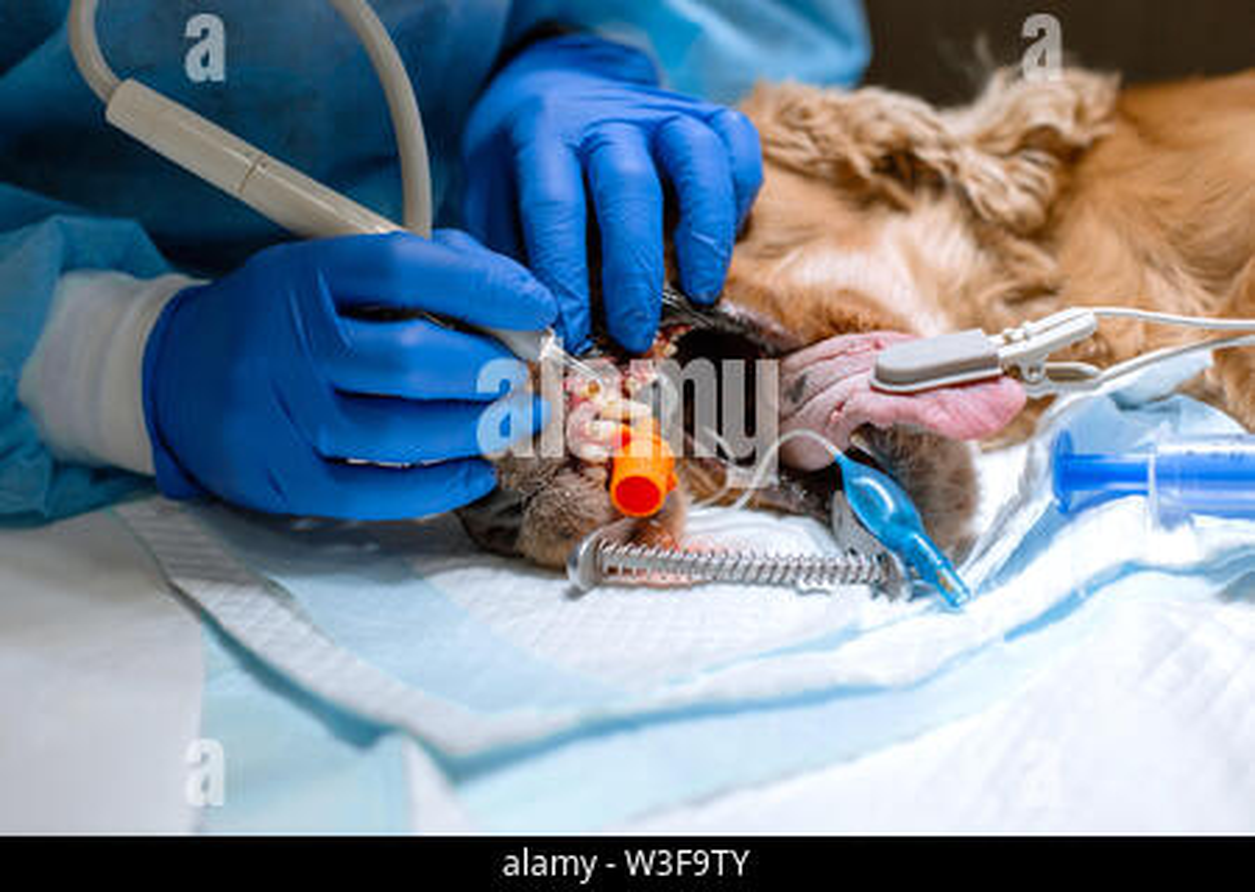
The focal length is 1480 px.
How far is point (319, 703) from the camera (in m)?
0.417
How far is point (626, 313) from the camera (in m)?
0.511
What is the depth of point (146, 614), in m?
0.463
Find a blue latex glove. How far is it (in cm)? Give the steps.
Pixel: (341, 377)
Opposite edges: (146, 416), (550, 321)
Span in the image = √((550 − 146)² + (416 − 321)²) = 415 px
Physical span ≈ 13.5 cm
Depth = focal length × physical span ÷ span in the image = 1480 × 13.5 ÷ 415 = 48.1 cm
